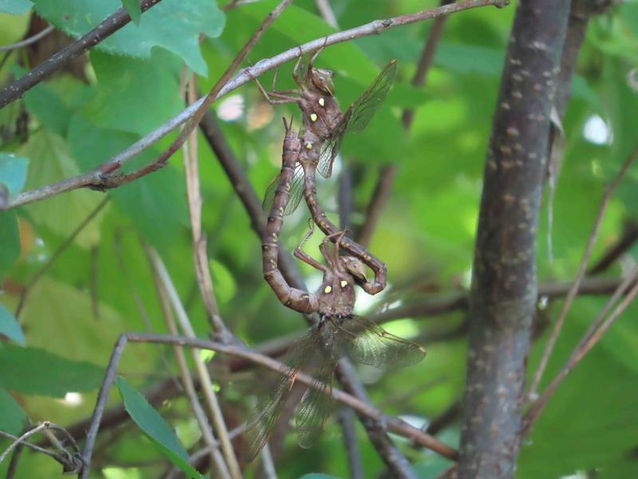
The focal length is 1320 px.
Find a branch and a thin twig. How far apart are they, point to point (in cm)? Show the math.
Branch: at (262, 362), depth ≈ 30.9 cm
Thin twig: at (196, 226), depth ≈ 31.5 cm
Difference across the image ≈ 3.5 cm
Depth difference = 31.5 - 30.9 = 0.6 cm
Distance = sqrt(difference across the image^2 + depth difference^2) = sqrt(3.5^2 + 0.6^2) = 3.6 cm
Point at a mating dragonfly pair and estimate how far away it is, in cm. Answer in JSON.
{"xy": [335, 272], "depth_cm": 31.0}
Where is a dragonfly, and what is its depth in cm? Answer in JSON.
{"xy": [322, 149], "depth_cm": 31.2}
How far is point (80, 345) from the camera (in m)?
0.392
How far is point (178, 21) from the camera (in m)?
0.268
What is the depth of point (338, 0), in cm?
43.1
